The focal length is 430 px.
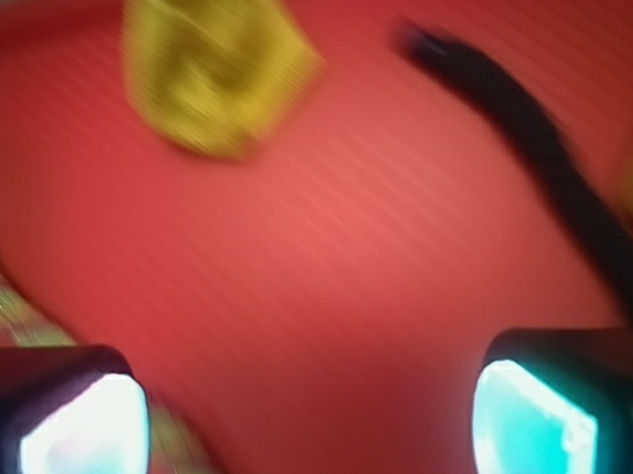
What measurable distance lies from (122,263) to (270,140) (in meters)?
0.089

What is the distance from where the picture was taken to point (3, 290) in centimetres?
19.4

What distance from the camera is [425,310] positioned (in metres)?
0.181

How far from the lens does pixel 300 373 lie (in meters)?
0.184

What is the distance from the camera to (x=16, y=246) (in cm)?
19.9

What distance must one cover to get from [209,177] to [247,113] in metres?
0.033

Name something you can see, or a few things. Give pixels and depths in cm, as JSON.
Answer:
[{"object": "cloth", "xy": [218, 49], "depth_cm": 18.8}]

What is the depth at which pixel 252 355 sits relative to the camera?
0.186 meters

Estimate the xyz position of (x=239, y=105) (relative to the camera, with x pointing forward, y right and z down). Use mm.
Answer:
(188, -34, -58)

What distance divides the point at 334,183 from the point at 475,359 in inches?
3.62

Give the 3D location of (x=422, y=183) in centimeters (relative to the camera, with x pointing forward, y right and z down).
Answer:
(18.4, 4.5, -2.2)

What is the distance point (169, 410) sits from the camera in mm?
185

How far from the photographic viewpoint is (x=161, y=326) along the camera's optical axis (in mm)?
191

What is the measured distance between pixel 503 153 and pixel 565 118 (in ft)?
0.098

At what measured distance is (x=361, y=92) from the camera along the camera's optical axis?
18.8cm
